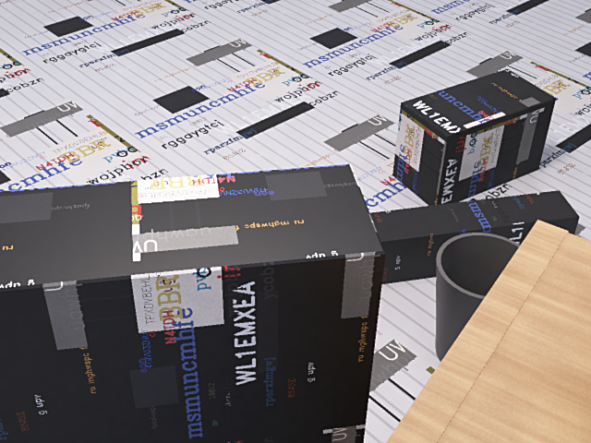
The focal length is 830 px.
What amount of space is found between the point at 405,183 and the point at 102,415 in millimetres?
505

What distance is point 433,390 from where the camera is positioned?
0.902 feet

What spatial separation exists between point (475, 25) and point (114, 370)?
2.829ft

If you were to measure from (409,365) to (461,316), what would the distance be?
0.227ft

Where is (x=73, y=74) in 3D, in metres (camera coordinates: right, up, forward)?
(-0.245, 0.162, 0.919)

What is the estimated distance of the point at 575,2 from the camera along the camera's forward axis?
3.633ft

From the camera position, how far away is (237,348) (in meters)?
0.292

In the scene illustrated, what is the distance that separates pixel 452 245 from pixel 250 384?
11.83 inches

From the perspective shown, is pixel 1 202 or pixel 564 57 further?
pixel 564 57

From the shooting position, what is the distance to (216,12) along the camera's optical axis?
1.053m

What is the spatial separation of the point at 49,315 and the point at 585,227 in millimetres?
568

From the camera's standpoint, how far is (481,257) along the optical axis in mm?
587

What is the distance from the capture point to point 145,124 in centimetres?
84.2

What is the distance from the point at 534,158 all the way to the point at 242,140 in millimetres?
283

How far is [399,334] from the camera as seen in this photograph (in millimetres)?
620

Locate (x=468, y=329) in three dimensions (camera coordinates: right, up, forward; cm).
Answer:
(6.3, -3.9, 29.8)

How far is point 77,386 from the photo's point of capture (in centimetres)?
29.0

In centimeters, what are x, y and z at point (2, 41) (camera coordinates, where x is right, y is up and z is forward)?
(-34.2, 21.1, 97.7)

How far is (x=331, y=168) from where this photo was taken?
0.313m
